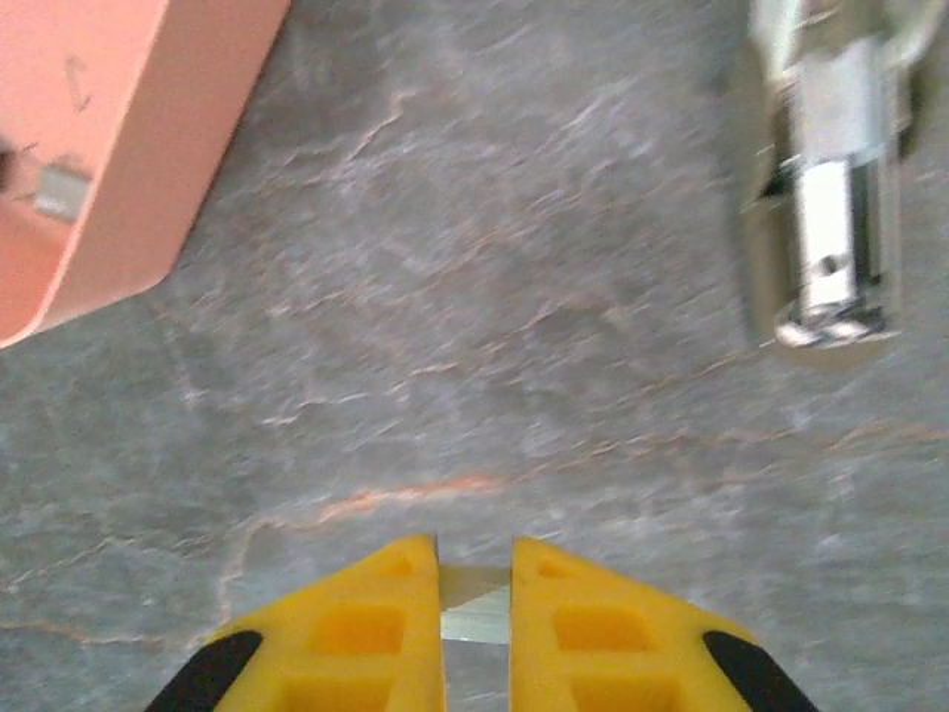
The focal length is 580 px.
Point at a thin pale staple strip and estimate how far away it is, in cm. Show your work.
Location: (475, 620)
Edge pixels: (474, 642), (476, 567)
Size in the image = √((476 − 474)² + (642 − 567)²) = 75 px
True size ≈ 1.2 cm
Depth = focal length × true size / size in the image = 580 × 1.2 / 75 = 9.3 cm
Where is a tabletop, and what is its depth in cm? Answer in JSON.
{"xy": [521, 341], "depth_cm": 14.1}
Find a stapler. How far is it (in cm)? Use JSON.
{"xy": [823, 224], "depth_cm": 10.7}
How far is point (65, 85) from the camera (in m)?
0.147
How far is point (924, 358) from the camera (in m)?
0.124
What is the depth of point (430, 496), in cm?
15.6
